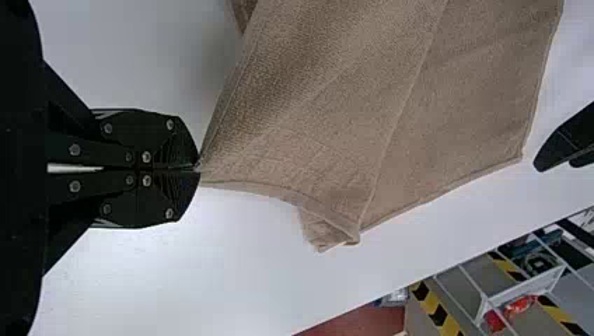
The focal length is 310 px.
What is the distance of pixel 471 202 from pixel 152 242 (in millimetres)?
448

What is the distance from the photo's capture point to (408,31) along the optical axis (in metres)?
0.277

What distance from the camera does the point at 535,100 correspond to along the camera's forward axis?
37.9 centimetres

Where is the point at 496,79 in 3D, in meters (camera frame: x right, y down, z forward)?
(0.224, -0.101, 0.347)

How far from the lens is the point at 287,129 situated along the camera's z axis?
281 mm

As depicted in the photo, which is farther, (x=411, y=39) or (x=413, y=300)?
(x=413, y=300)

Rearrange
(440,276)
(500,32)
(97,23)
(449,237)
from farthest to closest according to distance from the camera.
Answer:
(440,276) → (449,237) → (500,32) → (97,23)

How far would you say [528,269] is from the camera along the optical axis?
2167mm

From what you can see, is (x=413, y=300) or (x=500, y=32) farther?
(x=413, y=300)

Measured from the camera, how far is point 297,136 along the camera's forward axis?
28.9 centimetres

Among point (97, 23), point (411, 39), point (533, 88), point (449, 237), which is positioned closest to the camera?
point (97, 23)

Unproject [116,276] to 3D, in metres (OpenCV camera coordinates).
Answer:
(-0.199, 0.119, 0.325)

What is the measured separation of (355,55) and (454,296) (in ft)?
7.433

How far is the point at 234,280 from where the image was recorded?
0.388 m

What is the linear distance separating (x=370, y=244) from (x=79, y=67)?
15.32 inches

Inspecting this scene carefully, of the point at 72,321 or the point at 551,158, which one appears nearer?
the point at 551,158

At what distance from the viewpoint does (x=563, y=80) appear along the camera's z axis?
1.276ft

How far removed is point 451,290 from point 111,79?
2.384 meters

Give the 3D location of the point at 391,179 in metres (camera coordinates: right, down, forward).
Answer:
(0.112, 0.017, 0.380)

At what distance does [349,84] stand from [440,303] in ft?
7.261

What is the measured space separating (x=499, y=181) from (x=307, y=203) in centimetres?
32.3

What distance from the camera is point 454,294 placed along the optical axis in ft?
6.745

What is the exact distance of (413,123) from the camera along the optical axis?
343 millimetres
